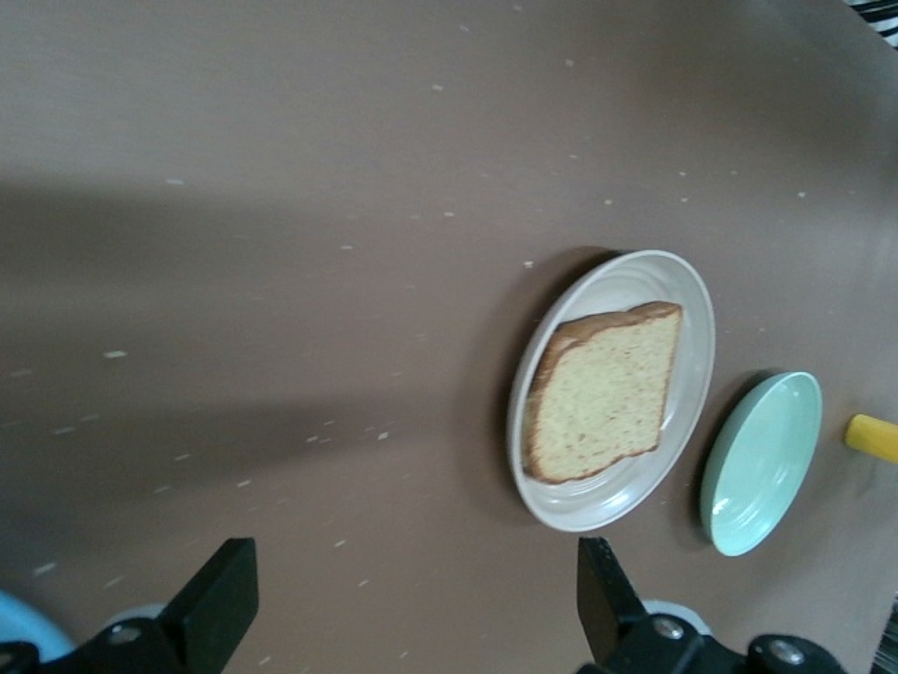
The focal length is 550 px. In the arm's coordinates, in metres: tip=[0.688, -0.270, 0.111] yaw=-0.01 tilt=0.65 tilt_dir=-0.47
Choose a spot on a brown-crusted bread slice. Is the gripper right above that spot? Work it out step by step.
Brown-crusted bread slice: pixel (597, 399)
Going straight down, the gripper lands at: (290, 404)
Gap right in the picture ≈ 0.192 m
Gap up in the picture ≈ -0.046 m
Picture right, in the arm's axes = (cos(yaw), sin(yaw)) = (cos(-0.01), sin(-0.01)) = (1.000, -0.010)
Picture up, in the arm's axes = (-sin(yaw), cos(yaw)) = (0.010, 1.000)
Move = gap right × picture right + gap up × picture up = 0.192 × (1.000, -0.010) + (-0.046) × (0.010, 1.000) = (0.192, -0.048) m
Goal = tip + move = (0.688, -0.270) + (0.192, -0.048) = (0.880, -0.318) m
Length of the move = √(0.192² + (-0.048)²) = 0.198 m
Lined up (within 0.02 m)? 0.198 ≥ 0.02, so no
